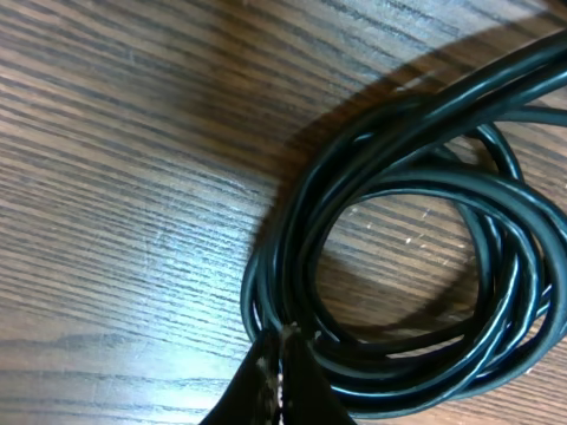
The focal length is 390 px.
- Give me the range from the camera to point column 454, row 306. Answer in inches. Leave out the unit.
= 5.0
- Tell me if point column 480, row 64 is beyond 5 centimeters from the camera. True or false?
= true
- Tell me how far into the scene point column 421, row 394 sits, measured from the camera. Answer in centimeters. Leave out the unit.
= 12.4
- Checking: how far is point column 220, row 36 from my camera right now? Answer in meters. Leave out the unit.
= 0.091
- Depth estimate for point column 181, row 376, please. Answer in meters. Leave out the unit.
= 0.140
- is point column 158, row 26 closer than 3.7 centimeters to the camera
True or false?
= false
